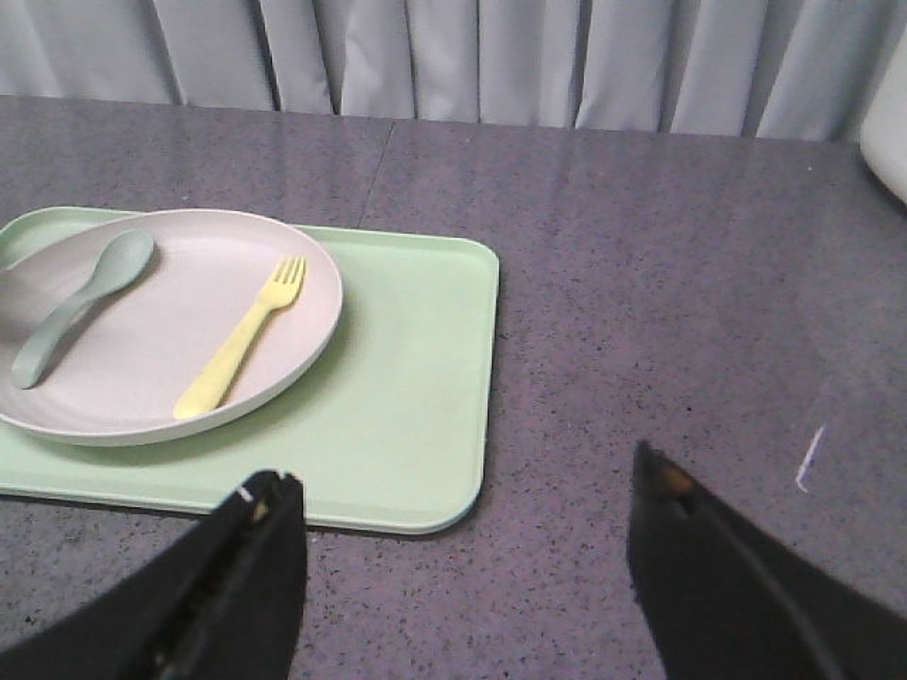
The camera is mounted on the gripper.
**Is the fork positioned less than 30 inches from the arm's fingertips? Answer yes or no.**
Yes

